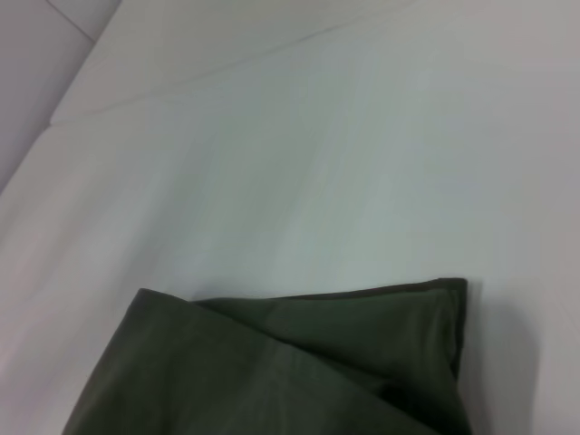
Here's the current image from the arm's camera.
- If I'm looking through this camera, how far away is the surface at [341, 269]? A rough figure will do.
- 327 mm
- How far does the surface at [83, 71] lie from the point of view of this shot? A rough figure will do.
- 946 mm
- I want to know how far the surface at [50, 403] is from the camera. A rough figure will do.
- 449 mm
- How much distance separates the camera from the surface at [187, 174]? A rough figure will do.
- 515 mm
- From the camera, how far is the surface at [559, 304]? A rough figure will do.
- 243 mm
- What's the distance to the surface at [13, 294] from the camera position? A rough figure will do.
- 621 mm
